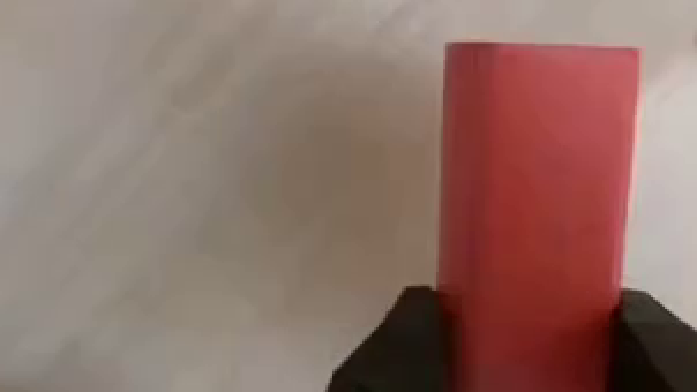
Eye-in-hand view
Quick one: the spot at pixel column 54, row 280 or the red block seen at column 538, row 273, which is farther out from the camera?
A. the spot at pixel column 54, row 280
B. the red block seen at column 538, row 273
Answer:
A
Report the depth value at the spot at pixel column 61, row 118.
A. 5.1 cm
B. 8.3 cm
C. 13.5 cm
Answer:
C
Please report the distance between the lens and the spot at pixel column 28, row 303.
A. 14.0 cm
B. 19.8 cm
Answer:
A
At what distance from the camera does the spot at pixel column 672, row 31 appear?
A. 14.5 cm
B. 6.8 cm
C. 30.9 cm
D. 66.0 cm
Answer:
A
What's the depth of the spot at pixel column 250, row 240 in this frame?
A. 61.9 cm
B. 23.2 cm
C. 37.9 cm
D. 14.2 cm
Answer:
D
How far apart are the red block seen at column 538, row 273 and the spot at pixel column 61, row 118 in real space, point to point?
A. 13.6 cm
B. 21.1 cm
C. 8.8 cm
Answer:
C
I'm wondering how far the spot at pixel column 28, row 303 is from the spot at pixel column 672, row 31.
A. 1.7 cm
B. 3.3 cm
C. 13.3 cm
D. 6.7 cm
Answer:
C
